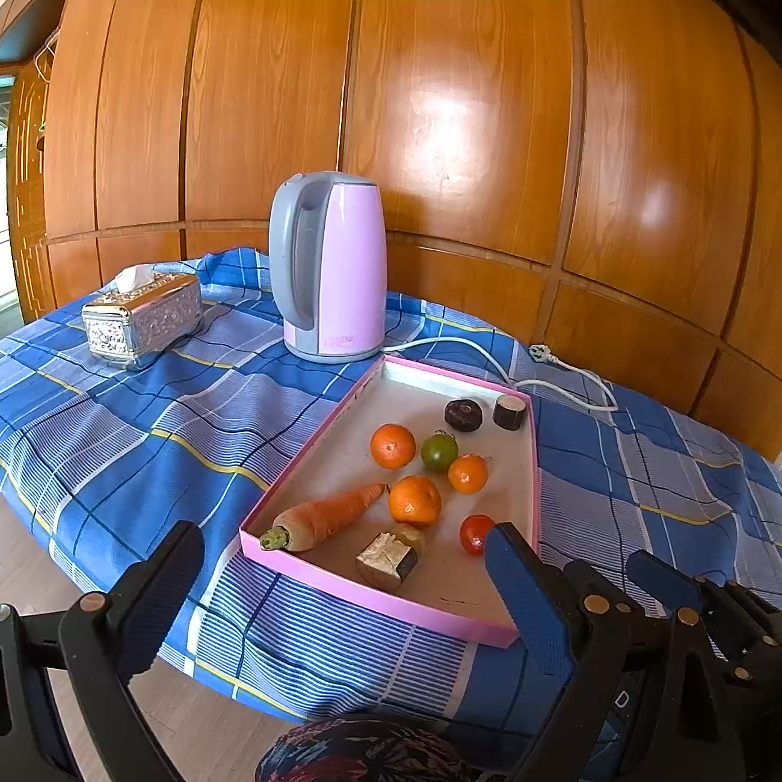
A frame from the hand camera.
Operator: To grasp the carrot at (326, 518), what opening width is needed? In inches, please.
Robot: 1.0 inches
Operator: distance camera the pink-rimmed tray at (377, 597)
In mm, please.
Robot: 193 millimetres
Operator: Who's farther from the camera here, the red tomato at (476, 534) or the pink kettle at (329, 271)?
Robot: the pink kettle
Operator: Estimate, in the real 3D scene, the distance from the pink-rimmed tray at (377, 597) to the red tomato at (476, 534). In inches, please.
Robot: 3.6 inches
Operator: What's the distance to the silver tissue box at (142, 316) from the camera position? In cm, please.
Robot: 43.4 centimetres
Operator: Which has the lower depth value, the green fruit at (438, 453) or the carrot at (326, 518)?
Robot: the carrot
